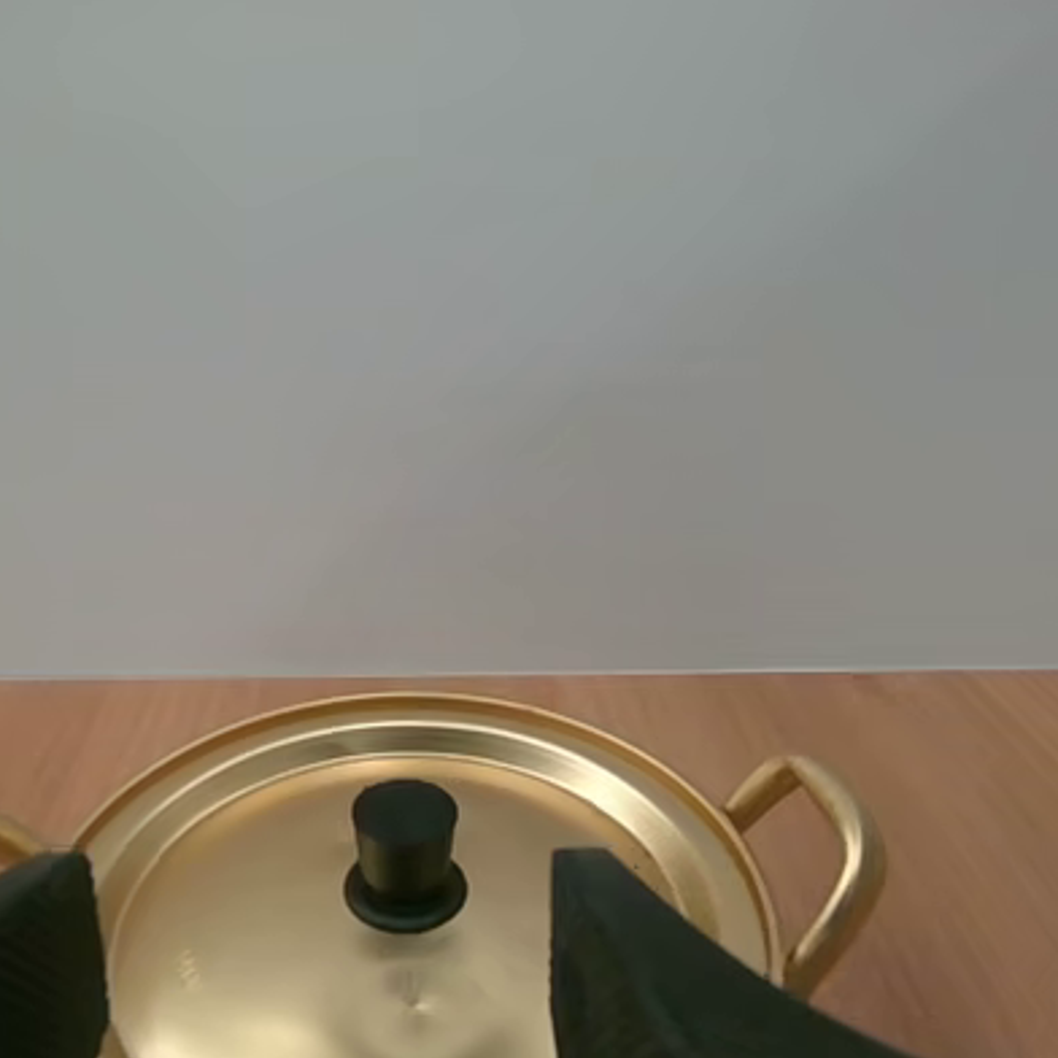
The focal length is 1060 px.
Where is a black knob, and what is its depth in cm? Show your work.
Position in the image: (403, 886)
Opposite edges: (406, 781), (406, 932)
Size in pixels = 932 − 781 = 151 px
Real size ≈ 3.3 cm
Depth = focal length × real size / size in pixels = 1060 × 3.3 / 151 = 23.2 cm
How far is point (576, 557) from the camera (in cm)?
43.1
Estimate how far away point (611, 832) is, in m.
0.266
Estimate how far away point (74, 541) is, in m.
0.426
